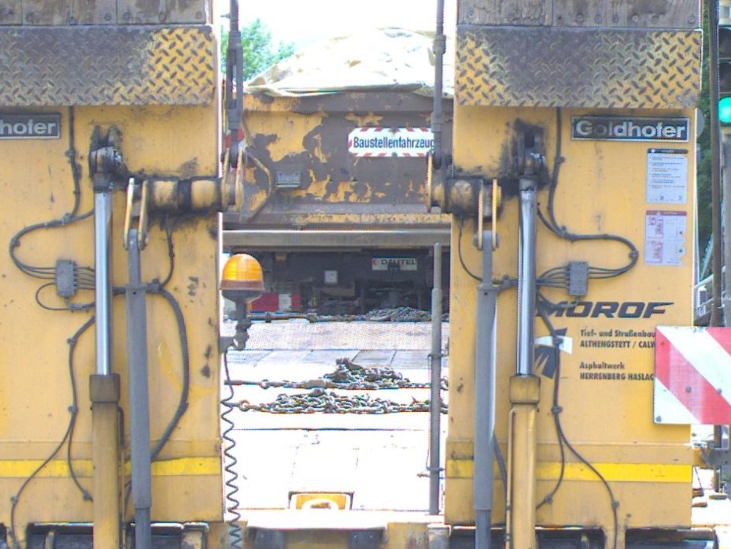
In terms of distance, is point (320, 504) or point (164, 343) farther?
point (320, 504)

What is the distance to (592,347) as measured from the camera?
7733 millimetres

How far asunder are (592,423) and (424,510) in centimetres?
69

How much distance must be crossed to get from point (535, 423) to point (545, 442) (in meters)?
0.06

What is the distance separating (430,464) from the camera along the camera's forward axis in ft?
28.3

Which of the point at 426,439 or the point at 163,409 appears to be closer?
the point at 163,409

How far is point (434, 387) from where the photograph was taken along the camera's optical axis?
1209 centimetres

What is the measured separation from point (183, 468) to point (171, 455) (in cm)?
6

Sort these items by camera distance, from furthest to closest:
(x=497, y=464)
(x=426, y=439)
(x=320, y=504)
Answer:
(x=426, y=439) → (x=320, y=504) → (x=497, y=464)

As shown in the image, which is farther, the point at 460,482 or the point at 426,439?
the point at 426,439

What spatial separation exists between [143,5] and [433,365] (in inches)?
267

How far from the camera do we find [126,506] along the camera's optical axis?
7.69 meters

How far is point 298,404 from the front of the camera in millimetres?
11165

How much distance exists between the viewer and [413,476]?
337 inches

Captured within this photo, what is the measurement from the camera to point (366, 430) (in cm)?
972

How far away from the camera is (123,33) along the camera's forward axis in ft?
24.8

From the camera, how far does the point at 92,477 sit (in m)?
7.81

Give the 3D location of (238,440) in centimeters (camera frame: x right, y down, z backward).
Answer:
(-43, 56, -923)

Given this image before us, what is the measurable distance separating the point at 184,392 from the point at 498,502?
0.96 meters

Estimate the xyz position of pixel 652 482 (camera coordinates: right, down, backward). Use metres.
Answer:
(0.82, 0.59, -7.70)

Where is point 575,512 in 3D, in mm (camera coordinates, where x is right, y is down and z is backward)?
(602, 676, -7726)

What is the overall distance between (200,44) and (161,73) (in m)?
0.14

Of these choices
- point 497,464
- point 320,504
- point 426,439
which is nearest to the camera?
point 497,464
